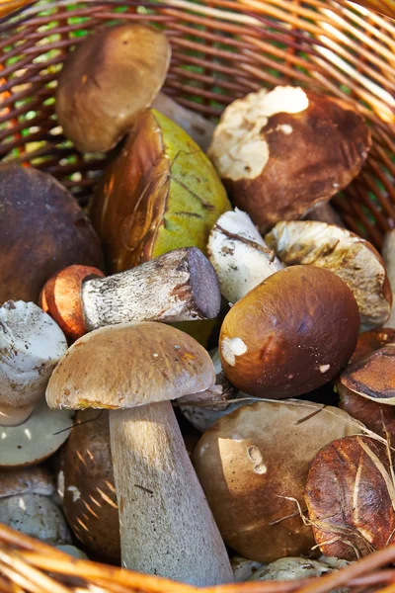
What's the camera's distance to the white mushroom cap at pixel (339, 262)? 19.7 inches
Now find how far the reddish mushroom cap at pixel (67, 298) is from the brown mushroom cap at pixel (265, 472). 5.5 inches
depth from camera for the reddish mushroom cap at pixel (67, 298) 18.9 inches
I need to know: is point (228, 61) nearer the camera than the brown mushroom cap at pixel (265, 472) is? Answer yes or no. No
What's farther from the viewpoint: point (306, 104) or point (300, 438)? Point (306, 104)
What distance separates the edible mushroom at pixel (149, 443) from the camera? 17.0 inches
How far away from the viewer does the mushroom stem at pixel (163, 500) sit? 16.8 inches
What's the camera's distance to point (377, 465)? 17.0 inches
